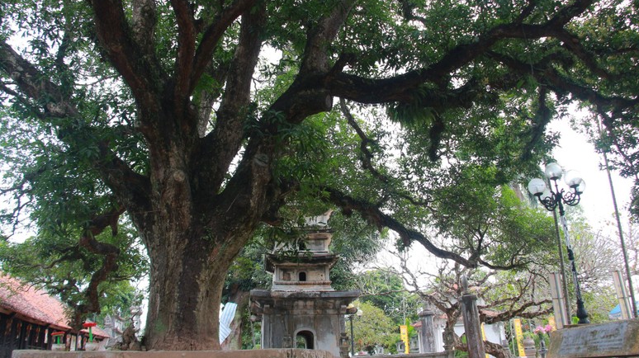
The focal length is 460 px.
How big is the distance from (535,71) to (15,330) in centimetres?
1781

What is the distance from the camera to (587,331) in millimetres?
5936

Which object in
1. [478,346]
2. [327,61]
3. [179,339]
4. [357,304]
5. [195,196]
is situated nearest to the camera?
[179,339]

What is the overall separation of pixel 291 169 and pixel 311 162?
26 cm

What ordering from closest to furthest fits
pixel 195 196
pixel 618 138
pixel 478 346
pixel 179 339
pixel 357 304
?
pixel 179 339
pixel 195 196
pixel 618 138
pixel 478 346
pixel 357 304

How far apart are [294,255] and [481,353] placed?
906 centimetres

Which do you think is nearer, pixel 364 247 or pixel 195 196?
pixel 195 196

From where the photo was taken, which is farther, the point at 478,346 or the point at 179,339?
the point at 478,346

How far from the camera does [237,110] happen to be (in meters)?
5.87

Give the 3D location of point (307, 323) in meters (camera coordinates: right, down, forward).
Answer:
(-0.42, 5.07, 15.94)

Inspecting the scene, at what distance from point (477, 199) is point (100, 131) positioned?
25.1ft

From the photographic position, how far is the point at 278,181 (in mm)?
5505

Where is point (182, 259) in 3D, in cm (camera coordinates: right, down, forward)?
(-140, 82, 464)

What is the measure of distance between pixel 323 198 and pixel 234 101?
2.96 metres

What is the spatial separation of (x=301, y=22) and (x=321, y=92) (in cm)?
134

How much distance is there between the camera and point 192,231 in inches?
189

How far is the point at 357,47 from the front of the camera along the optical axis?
6716 millimetres

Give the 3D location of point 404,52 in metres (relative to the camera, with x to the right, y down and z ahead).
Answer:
(1.23, -1.84, 6.61)

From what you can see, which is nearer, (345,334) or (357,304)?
(345,334)

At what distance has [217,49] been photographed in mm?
7282

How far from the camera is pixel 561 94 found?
25.1 feet

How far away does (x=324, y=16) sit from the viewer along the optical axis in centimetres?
647

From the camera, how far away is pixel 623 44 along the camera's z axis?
681 cm
